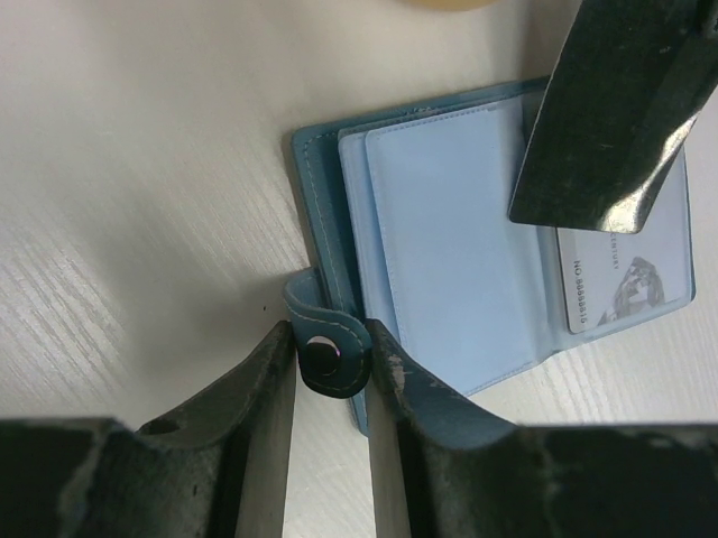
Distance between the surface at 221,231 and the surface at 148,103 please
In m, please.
0.039 meters.
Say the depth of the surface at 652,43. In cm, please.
14.4 centimeters.
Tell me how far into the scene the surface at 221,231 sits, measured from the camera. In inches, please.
5.5 inches.
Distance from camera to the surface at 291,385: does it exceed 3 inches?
Yes.
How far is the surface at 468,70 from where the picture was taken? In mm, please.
162 millimeters.
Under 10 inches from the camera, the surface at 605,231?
Yes.
